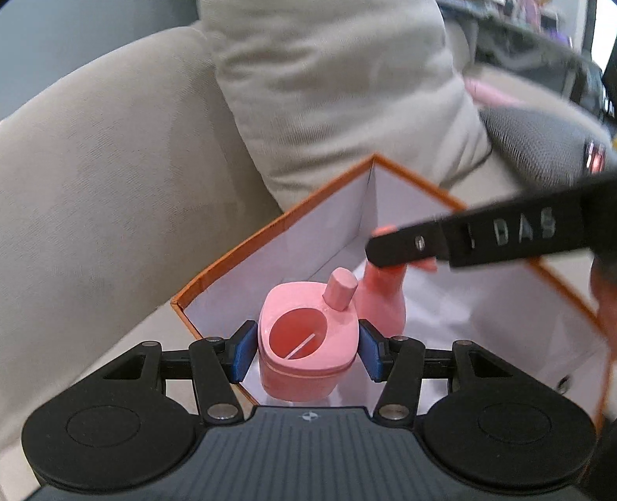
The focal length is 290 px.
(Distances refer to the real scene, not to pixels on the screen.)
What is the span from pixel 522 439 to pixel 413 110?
0.367m

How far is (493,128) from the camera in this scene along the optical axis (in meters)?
0.415

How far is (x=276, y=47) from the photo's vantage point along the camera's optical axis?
225 millimetres

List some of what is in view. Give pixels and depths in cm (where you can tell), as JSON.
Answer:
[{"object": "pink square container", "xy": [304, 343], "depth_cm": 13.7}, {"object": "orange-rimmed white box", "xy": [284, 225]}, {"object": "dark grey cushion", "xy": [543, 140], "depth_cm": 33.2}, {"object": "beige cushion", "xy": [339, 93], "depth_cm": 26.9}, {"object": "pink bottle", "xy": [382, 304]}]

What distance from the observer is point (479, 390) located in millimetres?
60

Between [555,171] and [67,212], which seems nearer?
[67,212]

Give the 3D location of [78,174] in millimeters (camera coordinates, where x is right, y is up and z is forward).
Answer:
(-223, 74, 214)

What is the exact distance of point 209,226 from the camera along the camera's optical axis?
326mm

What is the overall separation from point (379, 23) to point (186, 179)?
0.914ft

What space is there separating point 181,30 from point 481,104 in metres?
0.713

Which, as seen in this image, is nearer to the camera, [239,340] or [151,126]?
[239,340]

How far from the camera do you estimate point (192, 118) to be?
27.9 centimetres

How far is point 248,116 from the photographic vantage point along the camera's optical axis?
270 millimetres

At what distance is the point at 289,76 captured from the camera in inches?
9.55

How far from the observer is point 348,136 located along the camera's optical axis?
29.1cm

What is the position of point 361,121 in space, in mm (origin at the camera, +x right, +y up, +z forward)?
(57, 139, 293)

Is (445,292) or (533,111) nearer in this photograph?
(445,292)

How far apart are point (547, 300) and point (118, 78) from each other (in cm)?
46.2
